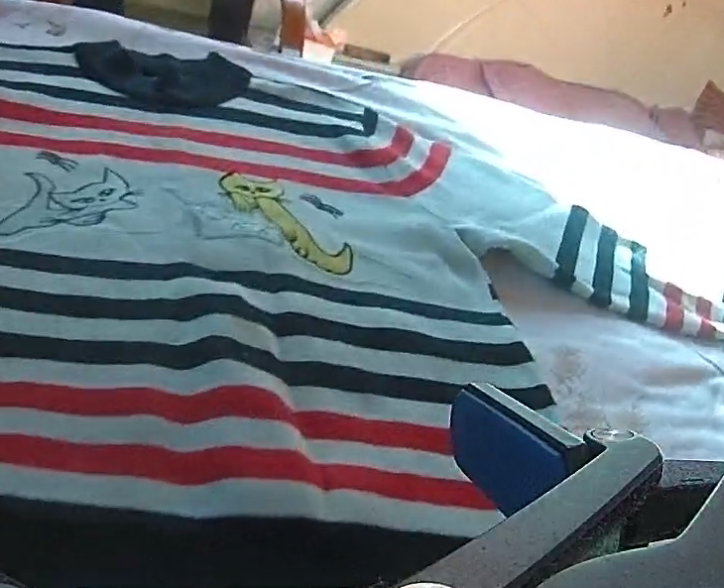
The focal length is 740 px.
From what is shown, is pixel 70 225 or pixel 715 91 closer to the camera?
pixel 70 225

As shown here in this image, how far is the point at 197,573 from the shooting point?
26.8cm

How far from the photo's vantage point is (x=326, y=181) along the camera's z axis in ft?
1.842

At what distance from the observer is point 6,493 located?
25.9cm

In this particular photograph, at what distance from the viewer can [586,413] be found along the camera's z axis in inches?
17.86

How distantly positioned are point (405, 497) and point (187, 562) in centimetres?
11.2

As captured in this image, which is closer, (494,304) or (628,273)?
(494,304)

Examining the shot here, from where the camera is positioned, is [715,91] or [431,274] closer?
[431,274]

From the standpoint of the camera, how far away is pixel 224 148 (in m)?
0.541

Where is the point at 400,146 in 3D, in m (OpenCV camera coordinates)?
(0.036, -0.130, 0.655)

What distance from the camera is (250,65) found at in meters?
0.682

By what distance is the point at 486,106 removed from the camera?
0.833 meters

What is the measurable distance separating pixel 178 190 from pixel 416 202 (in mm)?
190

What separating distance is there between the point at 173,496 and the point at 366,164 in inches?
14.54

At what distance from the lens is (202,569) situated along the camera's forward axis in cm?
27.0

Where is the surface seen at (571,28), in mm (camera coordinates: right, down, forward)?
(649, -758, 2051)

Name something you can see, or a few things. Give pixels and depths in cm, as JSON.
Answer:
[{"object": "striped sweater", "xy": [141, 307], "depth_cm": 37.1}]

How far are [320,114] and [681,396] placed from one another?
1.249ft
